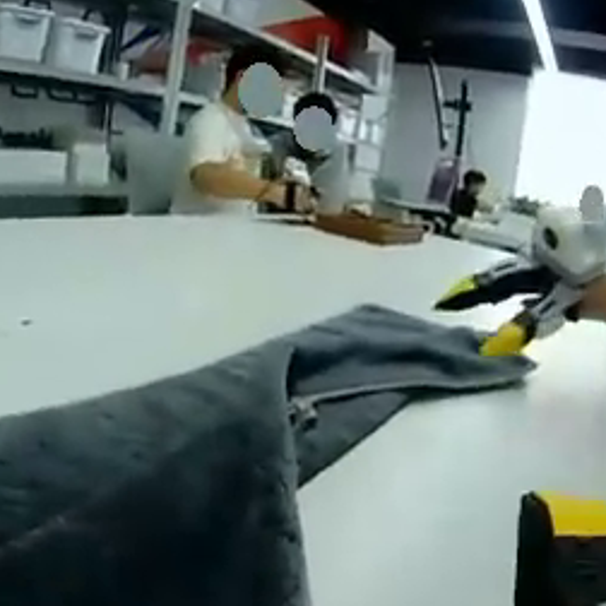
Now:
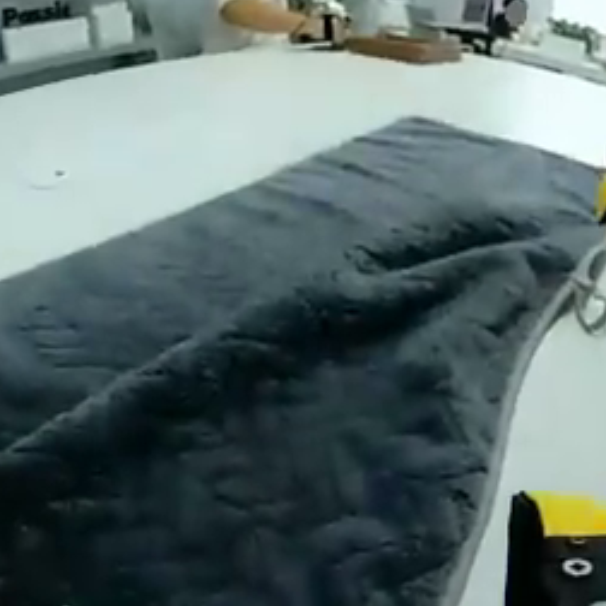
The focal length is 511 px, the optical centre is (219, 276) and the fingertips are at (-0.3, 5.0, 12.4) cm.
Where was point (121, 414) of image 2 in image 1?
[67, 545]
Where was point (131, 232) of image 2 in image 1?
[92, 399]
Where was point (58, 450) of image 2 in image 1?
[8, 570]
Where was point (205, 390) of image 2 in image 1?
[146, 533]
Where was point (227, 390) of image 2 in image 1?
[166, 536]
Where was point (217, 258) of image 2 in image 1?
[170, 437]
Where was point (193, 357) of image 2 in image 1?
[137, 509]
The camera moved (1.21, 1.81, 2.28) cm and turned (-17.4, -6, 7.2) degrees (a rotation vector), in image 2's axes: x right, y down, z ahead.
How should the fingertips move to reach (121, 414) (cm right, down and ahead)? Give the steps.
Same point in image 1: (67, 545)
Lens distortion: too large to triangulate
Depth ≈ 20.4 cm
Right of the camera ≈ -4.1 cm
Down from the camera ≈ 5.8 cm
Offset = (right, down, depth) - fingertips = (-4.1, 5.8, 20.4) - (-0.3, 5.0, 12.4) = (-3.8, 0.8, 8.0) cm
Between the fingers? no
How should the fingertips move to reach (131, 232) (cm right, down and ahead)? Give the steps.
Same point in image 1: (92, 399)
Lens distortion: too large to triangulate
Depth ≈ 36.6 cm
Right of the camera = (x - centre x) · depth / focal length = (131 - 219) · 36.6 / 511 = -6.3 cm
Down from the camera = (y - centre y) · depth / focal length = (232 - 276) · 36.6 / 511 = -3.2 cm
Offset = (right, down, depth) - fingertips = (-6.3, -3.2, 36.6) - (-0.3, 5.0, 12.4) = (-6.0, -8.2, 24.2) cm
Between the fingers? no
